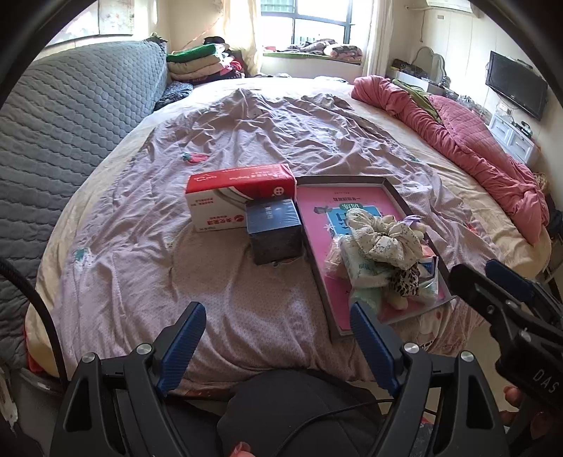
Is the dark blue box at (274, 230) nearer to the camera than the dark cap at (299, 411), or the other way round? dark cap
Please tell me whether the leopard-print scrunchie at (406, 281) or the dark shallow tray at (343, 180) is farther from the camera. dark shallow tray
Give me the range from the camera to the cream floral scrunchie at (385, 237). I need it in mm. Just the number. 228
